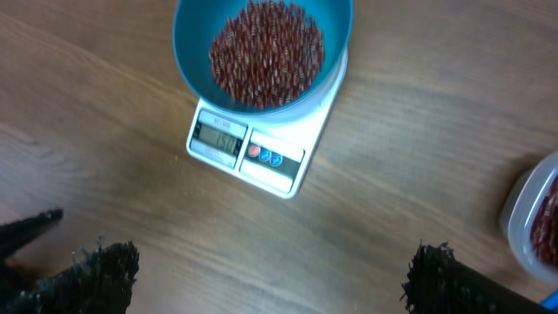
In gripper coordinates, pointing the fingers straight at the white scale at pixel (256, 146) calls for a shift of 2 centimeters to the left and 6 centimeters down.
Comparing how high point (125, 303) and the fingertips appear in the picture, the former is lower.
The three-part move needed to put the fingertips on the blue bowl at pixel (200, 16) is 8 centimeters to the left, 8 centimeters up and 25 centimeters forward.
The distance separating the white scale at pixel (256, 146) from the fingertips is 24 centimeters.
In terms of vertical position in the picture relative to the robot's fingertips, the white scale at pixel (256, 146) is further up.
